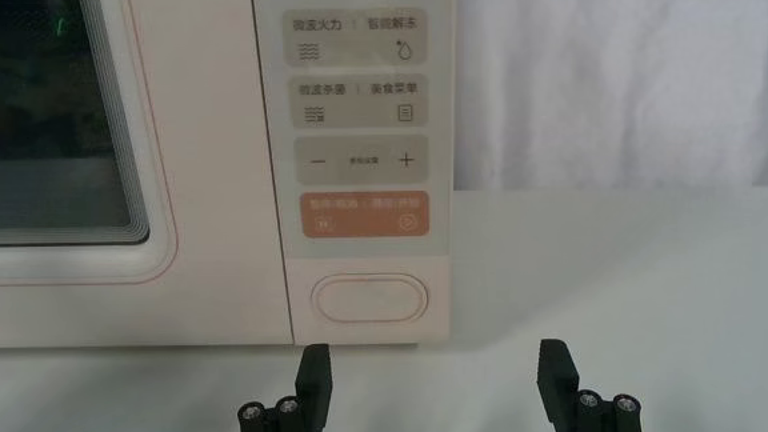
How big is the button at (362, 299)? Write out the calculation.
Actual size ≈ 5.7 cm
Endpoints: (312, 299), (427, 299)
Apparent size = 427 - 312 = 115 px
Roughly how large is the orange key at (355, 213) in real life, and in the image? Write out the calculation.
Actual size ≈ 5.9 cm
Endpoints: (302, 215), (428, 212)
Apparent size = √((428 - 302)² + (215 - 212)²) = 126 px
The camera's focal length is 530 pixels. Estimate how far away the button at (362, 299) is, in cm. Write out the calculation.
Distance from the camera = focal length × actual size / apparent size = 530 × 5.7 / 115 = 26.3 cm
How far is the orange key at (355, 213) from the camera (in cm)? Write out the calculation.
Distance from the camera = focal length × actual size / apparent size = 530 × 5.9 / 126 = 24.8 cm
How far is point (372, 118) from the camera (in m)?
0.227
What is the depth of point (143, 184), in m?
0.241
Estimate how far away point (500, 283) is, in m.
0.344
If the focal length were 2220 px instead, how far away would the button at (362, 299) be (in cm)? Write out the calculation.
Distance from the camera = focal length × actual size / apparent size = 2220 × 5.7 / 115 = 110.0 cm
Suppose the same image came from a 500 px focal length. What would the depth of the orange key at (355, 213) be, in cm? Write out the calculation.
Distance from the camera = focal length × actual size / apparent size = 500 × 5.9 / 126 = 23.4 cm
